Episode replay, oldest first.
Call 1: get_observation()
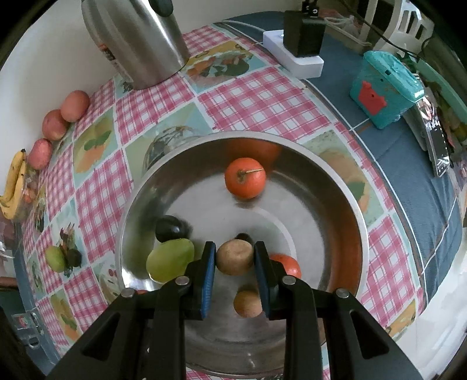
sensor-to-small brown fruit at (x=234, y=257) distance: 10.3 centimeters.
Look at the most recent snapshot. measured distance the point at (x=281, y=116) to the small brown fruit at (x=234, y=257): 16.0 centimeters.
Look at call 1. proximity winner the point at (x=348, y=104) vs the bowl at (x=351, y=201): The bowl at (x=351, y=201).
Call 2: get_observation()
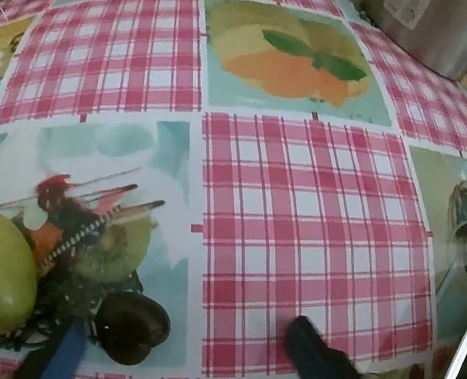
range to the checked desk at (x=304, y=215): 13.5 centimeters.
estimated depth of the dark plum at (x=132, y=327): 9.0 centimeters.
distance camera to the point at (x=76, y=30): 16.8 centimeters.
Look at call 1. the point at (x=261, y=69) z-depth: 20.0 centimeters.
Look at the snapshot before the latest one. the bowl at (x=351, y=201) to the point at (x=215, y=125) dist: 15.9 centimeters.
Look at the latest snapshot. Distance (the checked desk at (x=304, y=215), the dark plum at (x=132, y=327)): 8.6 centimeters.
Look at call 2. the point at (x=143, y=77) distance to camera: 15.4 centimeters.
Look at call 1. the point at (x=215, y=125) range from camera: 19.0 centimeters.
